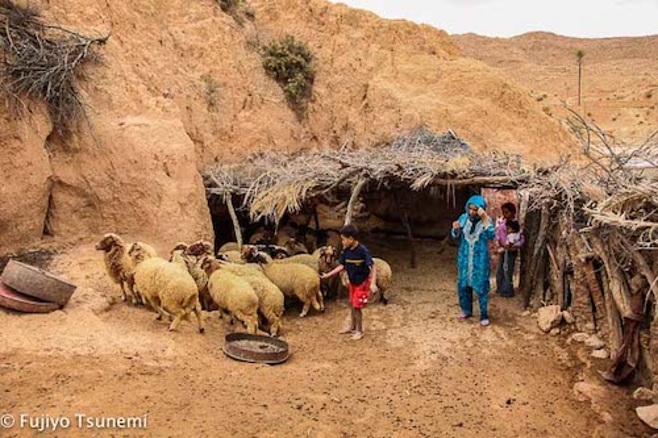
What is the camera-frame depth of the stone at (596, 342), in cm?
691.8
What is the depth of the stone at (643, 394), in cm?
561.7
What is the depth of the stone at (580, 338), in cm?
716.4
